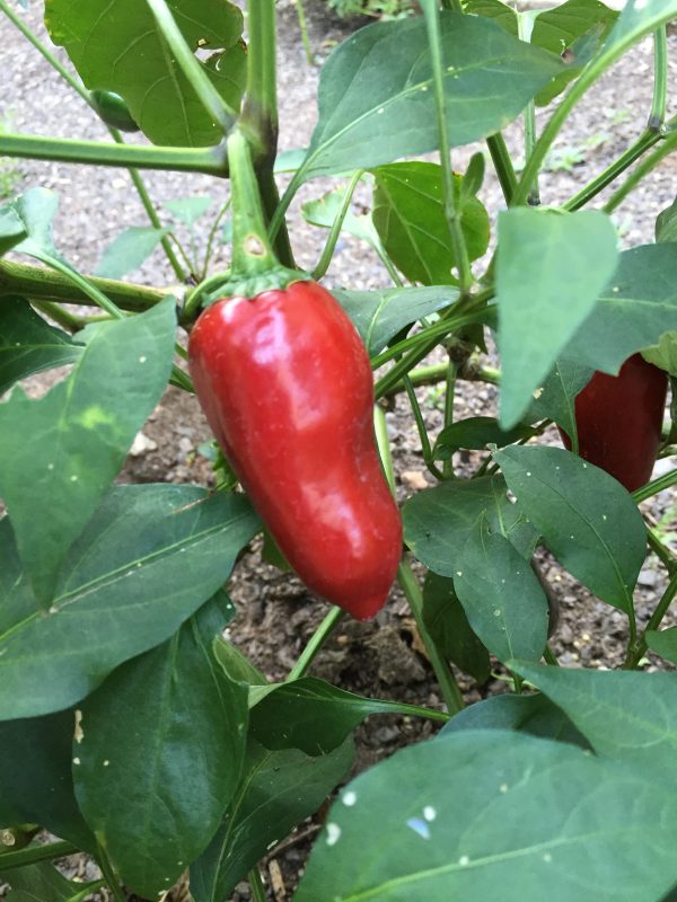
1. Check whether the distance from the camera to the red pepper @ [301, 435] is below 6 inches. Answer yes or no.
No.
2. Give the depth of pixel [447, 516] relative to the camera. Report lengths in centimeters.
37.2
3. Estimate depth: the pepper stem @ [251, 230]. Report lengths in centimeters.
31.4
